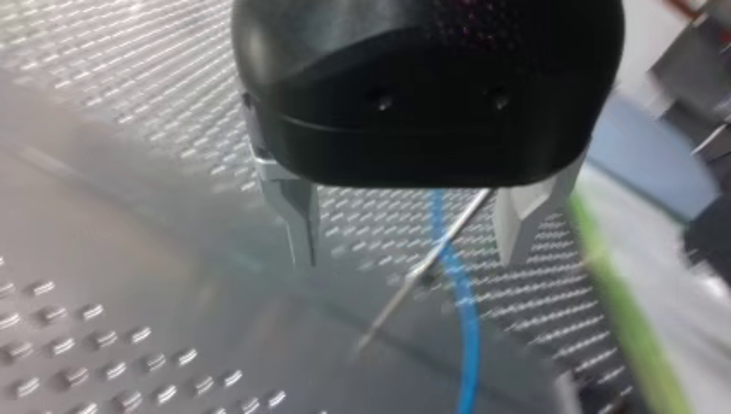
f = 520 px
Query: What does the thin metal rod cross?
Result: the blue cable or tube
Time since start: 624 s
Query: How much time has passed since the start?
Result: 624 s
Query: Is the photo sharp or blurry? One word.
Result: Blurry
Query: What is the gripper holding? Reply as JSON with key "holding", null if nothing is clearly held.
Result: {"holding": null}
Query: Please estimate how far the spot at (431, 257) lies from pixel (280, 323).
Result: 13.0 cm.
